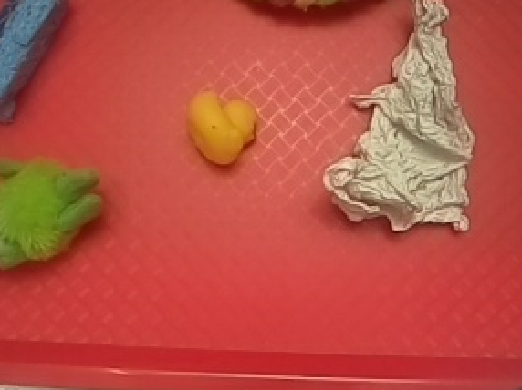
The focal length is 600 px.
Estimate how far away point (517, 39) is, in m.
0.295
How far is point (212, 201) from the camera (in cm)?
28.8
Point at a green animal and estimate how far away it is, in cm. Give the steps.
Location: (41, 203)
Opposite edges: (24, 163), (24, 261)
Size in pixels = 261 − 163 = 98 px
Physical size ≈ 4.3 cm
Depth = focal length × physical size ÷ size in pixels = 600 × 4.3 ÷ 98 = 26.3 cm
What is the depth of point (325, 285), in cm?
28.6
